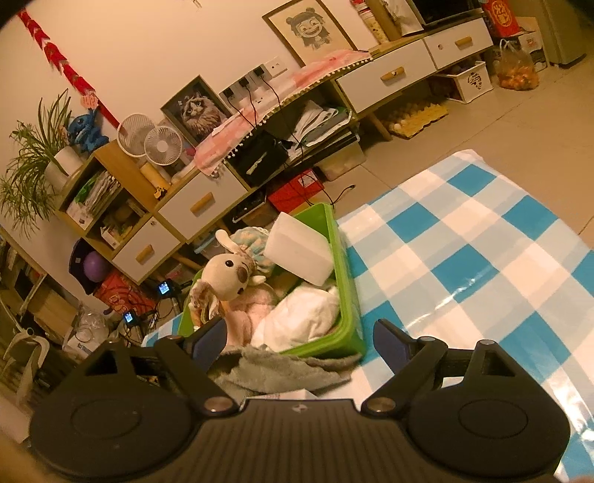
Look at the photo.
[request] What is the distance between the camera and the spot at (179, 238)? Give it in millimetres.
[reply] 1164 mm from the camera.
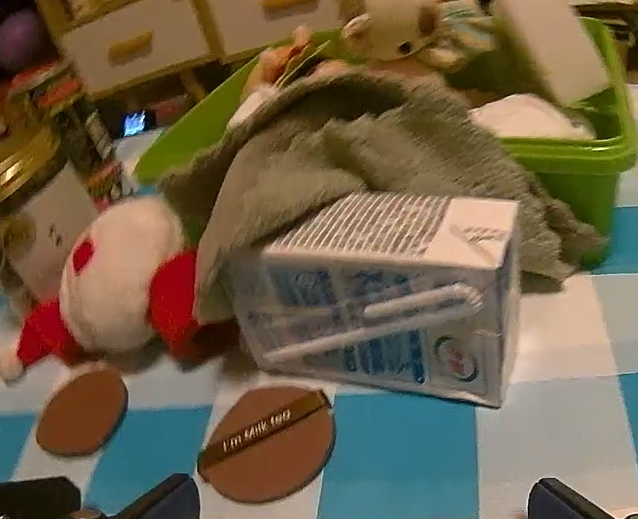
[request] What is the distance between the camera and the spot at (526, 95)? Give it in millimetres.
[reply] 265 mm from the camera.
